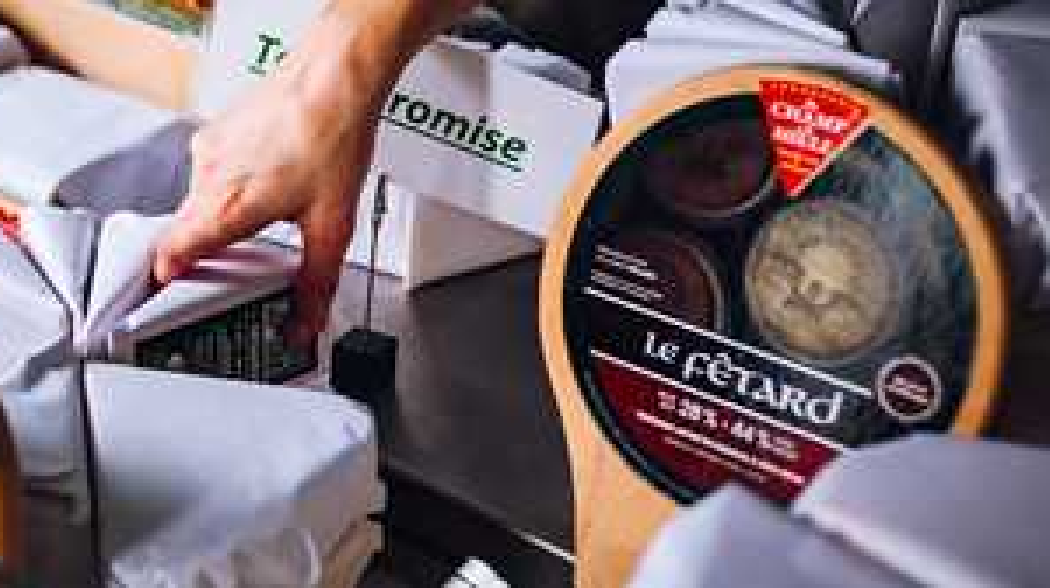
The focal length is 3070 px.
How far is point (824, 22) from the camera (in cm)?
139.3
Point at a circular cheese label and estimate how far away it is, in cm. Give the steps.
Location: (771, 285)
Opposite edges: (547, 306), (999, 264)
Span in the image = sqrt((999 - 547)**2 + (306 - 264)**2) = 454 px
True span ~ 18.9 cm
Depth = focal length * true span / span in the image = 3070 * 18.9 / 454 = 127.8 cm
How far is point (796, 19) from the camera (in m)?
1.40
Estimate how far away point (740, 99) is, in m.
1.27
